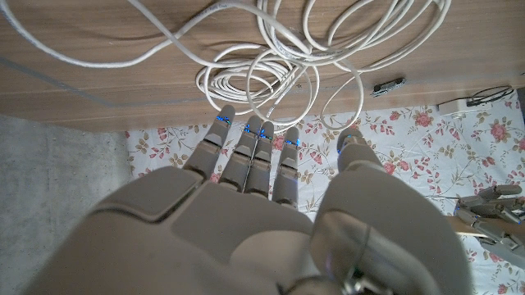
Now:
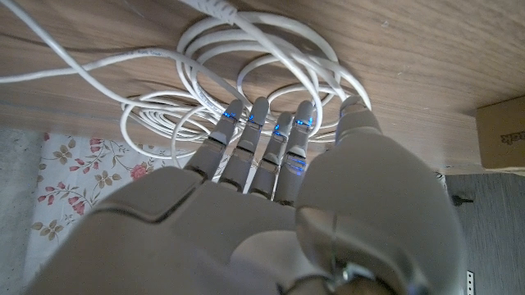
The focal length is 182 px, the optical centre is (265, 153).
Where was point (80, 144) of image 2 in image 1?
[152, 135]
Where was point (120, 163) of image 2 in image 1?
[185, 145]
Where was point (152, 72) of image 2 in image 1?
[231, 36]
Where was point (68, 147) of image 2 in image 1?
[144, 140]
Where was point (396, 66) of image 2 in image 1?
out of view
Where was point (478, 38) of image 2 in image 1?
out of view
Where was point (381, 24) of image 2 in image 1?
out of view
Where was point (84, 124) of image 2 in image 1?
[158, 113]
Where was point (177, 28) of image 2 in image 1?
out of view
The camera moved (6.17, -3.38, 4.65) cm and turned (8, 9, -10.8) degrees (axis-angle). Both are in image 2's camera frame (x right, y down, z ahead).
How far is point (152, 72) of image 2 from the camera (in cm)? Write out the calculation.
In image 1: (231, 36)
Lens distortion: small, but non-square pixels can throw off triangulation
Estimated depth ~ 18.9 cm
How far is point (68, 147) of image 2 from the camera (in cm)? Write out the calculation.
In image 1: (144, 140)
Lens distortion: small
With the camera's turn undone = (144, 140) rotated by (-8, -9, 10.8) degrees = (102, 137)
Shift in x = 102 - 68 = 34 px
Pixels from centre = 102 - 265 = -163 px
Depth = (focal length * move right - pixels from centre * move ahead) / shift = (182 * 6.17 - (-163) * 4.65) / 34 = (1122.94 - (-757.95)) / 34 = 1880.89 / 34 = 55.3 cm
